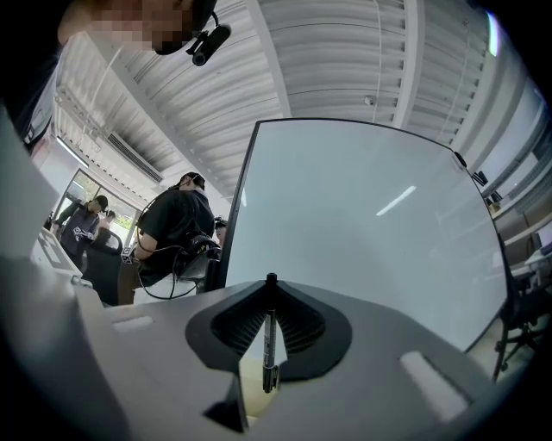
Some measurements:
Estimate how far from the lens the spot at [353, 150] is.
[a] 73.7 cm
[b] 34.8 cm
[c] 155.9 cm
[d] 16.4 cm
b
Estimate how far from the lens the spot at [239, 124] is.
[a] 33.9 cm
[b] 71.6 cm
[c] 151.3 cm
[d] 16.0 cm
c
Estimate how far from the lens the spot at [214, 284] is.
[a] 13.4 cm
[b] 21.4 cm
b
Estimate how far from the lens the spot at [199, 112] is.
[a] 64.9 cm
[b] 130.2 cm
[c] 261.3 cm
b
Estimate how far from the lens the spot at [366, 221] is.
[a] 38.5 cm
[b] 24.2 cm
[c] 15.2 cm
b
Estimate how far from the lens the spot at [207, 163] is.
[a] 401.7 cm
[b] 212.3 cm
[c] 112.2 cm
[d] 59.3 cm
b
